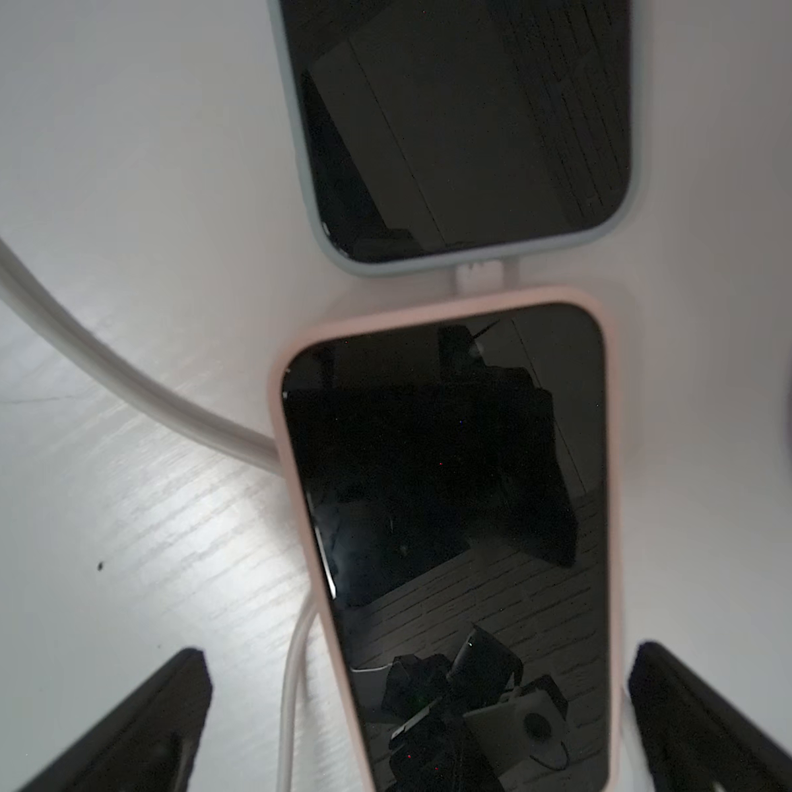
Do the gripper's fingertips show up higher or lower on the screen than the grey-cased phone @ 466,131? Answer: Lower.
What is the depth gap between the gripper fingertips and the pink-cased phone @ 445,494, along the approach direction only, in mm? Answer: 28 millimeters.
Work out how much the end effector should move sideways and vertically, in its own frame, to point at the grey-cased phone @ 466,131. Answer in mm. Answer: 9 millimeters to the right, then 95 millimeters up.
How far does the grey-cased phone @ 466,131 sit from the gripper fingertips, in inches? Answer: 4.2 inches.
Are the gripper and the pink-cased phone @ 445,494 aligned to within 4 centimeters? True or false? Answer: True.
